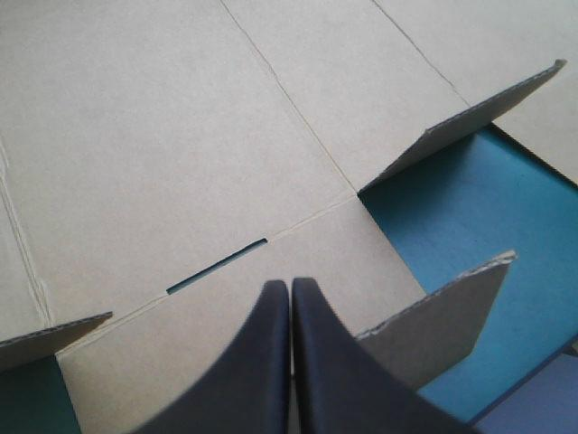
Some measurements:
checking depth order, the point at (19, 32) or the point at (462, 266) nearer the camera?
point at (462, 266)
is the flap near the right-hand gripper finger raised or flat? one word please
raised
Estimate depth: the point at (197, 299). I need it in metres.
0.23
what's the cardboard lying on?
a blue surface
Which object has the greater depth, the point at (377, 225) or the point at (81, 419)?
point at (377, 225)
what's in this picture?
a partly unfolded sheet of brown cardboard with creases and a few raised flaps lies on a blue surface, with dark gripper fingers at the bottom.
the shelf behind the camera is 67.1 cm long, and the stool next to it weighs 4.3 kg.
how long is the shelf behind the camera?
the shelf is 67.1 cm long.
Compute the depth of the board at (181, 136) in camera coordinates. I need it in metres.
0.27
